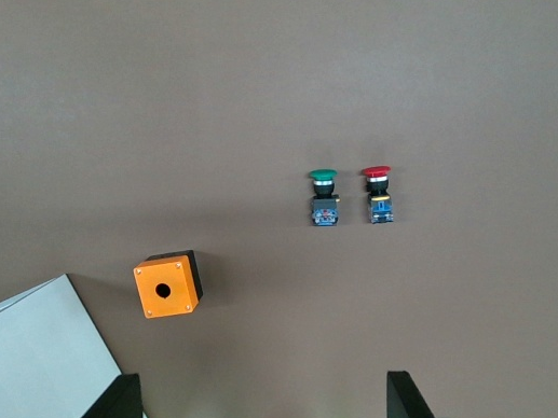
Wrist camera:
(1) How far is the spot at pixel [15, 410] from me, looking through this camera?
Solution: around 46.7 cm
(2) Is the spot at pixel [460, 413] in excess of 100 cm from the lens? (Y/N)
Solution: N
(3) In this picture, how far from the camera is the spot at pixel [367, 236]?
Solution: around 62.4 cm
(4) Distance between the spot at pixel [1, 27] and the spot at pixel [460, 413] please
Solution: around 91.7 cm
